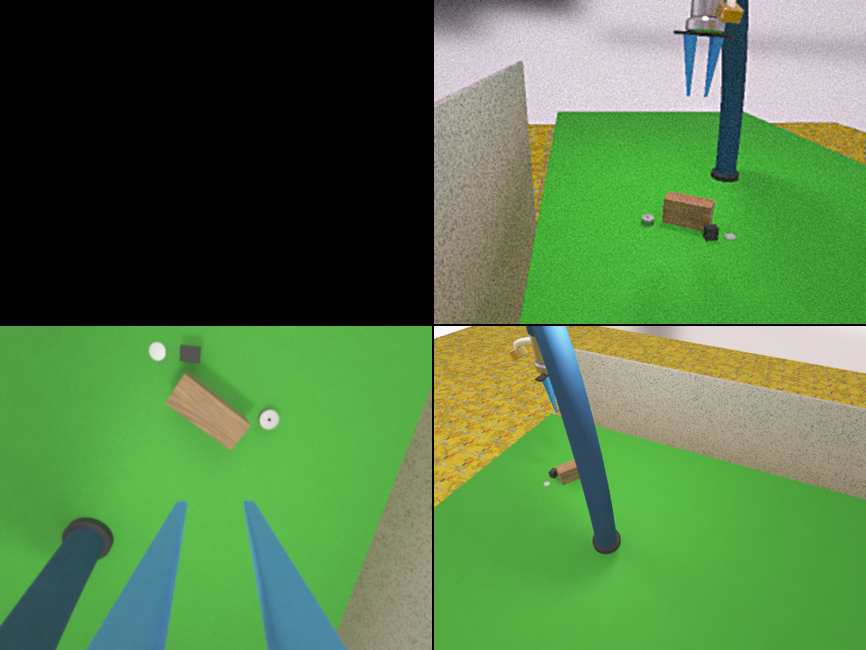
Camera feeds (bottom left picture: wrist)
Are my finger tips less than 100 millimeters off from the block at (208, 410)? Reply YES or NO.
NO

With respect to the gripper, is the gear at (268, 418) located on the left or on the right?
right

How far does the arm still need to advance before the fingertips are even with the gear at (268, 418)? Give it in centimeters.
30.1 centimeters

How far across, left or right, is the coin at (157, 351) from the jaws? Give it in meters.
0.082 meters to the left

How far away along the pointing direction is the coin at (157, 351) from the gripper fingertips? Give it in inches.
11.7 inches

